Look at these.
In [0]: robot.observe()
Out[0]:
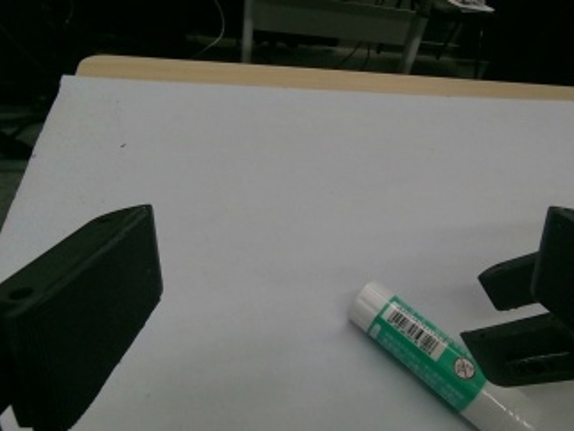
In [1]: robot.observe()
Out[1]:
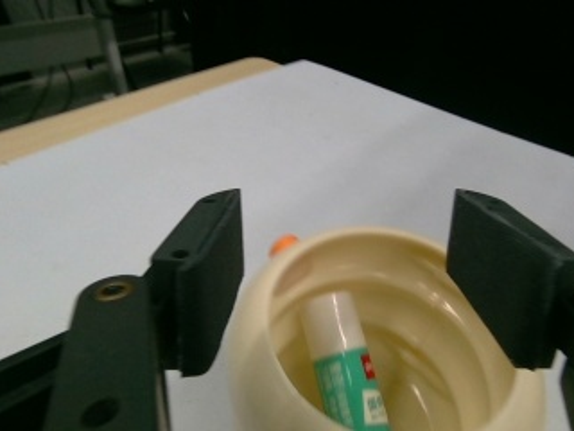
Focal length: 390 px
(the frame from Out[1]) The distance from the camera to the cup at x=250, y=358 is 11.8 centimetres.
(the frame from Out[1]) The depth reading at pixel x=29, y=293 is 25.0 centimetres.
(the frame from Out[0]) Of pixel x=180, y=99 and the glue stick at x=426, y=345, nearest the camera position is the glue stick at x=426, y=345.
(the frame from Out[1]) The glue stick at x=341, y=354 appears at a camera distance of 14.8 centimetres.
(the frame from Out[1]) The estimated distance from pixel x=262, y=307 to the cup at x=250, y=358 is 1.7 centimetres.
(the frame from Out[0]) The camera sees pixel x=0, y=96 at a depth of 131.2 centimetres.
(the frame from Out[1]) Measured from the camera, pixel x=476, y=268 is 9.1 centimetres away.
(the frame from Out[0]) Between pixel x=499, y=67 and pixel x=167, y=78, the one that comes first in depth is pixel x=167, y=78.
